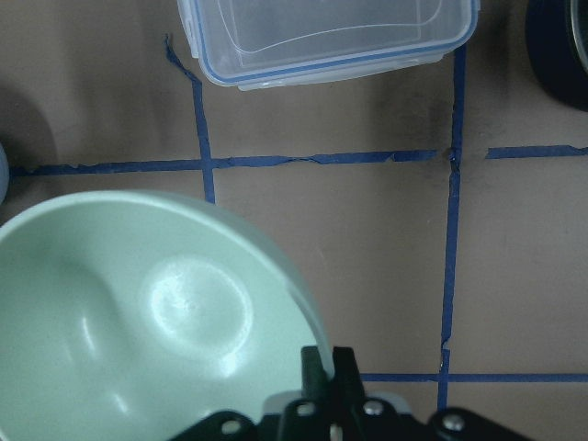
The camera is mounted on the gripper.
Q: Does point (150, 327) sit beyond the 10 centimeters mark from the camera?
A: Yes.
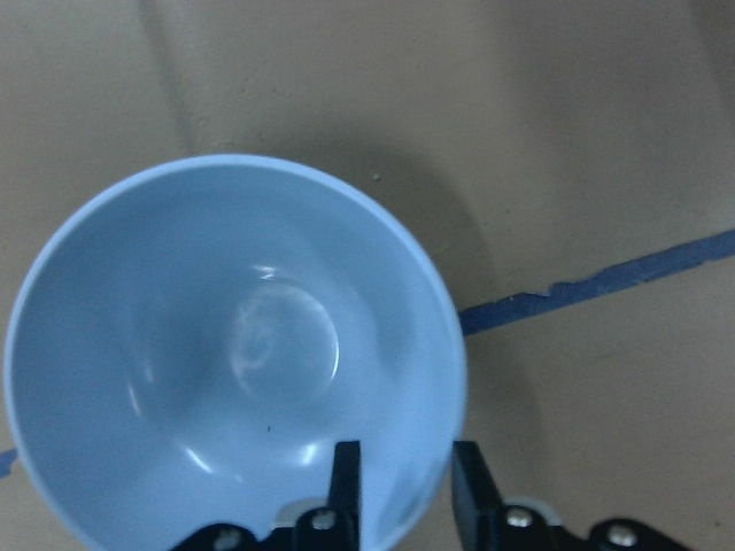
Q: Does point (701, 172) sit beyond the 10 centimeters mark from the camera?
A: Yes.
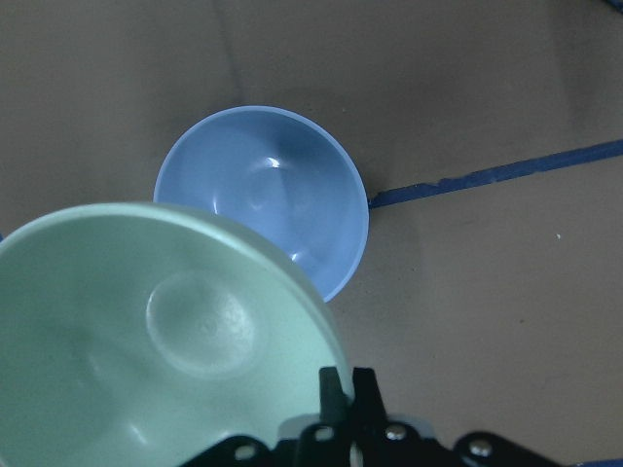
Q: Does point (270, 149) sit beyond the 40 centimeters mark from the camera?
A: No.
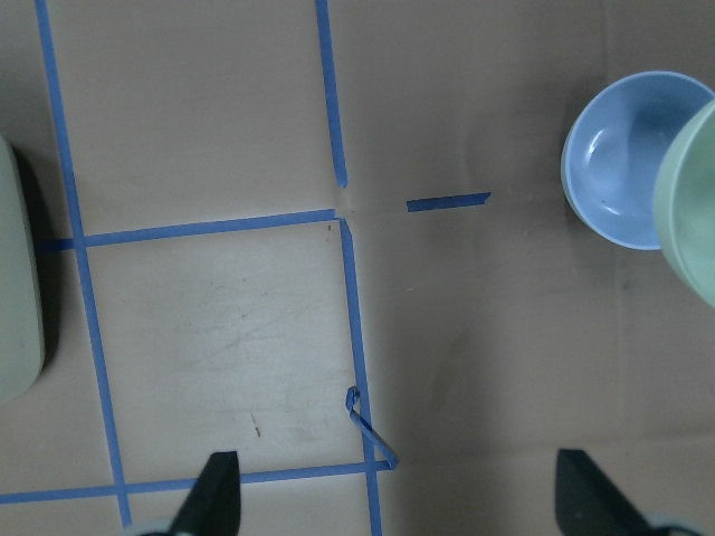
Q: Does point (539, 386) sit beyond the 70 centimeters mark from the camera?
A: No.
